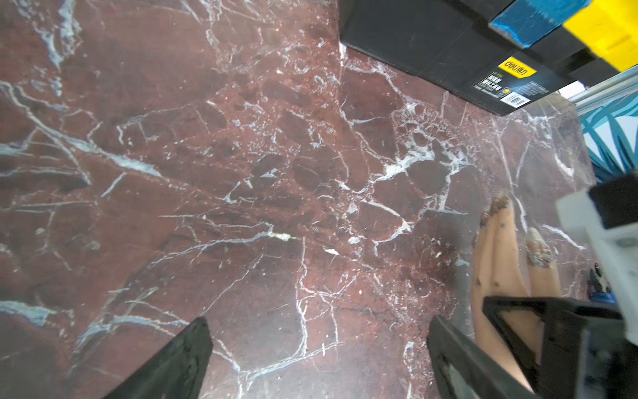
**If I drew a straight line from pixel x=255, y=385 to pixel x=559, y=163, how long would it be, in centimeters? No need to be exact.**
Roughly 64 centimeters.

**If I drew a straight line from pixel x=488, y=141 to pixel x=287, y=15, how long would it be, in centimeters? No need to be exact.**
Roughly 36 centimeters.

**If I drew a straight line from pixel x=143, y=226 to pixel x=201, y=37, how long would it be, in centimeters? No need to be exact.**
Roughly 18 centimeters.

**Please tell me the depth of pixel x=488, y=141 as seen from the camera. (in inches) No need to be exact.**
Roughly 15 inches.

